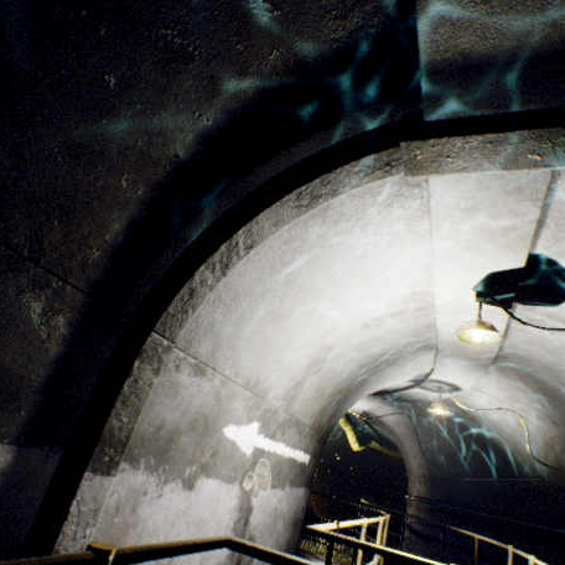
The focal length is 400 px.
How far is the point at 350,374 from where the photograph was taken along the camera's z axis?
613 centimetres

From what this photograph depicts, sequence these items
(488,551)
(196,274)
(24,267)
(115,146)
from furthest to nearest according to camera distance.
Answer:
1. (488,551)
2. (196,274)
3. (115,146)
4. (24,267)

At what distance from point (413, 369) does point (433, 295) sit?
2.88m

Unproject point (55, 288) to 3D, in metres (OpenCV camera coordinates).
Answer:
(-1.26, 0.04, 2.28)

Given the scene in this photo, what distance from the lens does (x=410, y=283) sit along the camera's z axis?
4.49 metres

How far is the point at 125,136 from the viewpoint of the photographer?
227 centimetres

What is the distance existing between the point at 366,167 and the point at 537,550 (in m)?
8.07

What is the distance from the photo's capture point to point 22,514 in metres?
2.18

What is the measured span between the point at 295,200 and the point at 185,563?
11.1ft

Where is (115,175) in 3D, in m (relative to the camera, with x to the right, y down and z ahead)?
(-0.92, -0.58, 2.33)

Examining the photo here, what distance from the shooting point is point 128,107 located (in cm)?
220

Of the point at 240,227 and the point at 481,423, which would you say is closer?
the point at 240,227

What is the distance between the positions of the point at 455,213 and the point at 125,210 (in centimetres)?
247

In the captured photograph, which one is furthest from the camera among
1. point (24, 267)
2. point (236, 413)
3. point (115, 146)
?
point (236, 413)

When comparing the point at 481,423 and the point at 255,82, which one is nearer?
the point at 255,82

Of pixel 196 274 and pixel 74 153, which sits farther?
pixel 196 274

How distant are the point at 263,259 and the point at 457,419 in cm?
772

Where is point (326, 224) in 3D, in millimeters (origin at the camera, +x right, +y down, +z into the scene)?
(387, -477, 3470)

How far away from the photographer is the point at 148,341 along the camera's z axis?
8.61 feet

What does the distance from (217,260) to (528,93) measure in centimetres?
211

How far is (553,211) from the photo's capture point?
308cm

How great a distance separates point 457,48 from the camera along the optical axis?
2.19m

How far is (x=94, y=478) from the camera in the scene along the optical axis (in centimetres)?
234
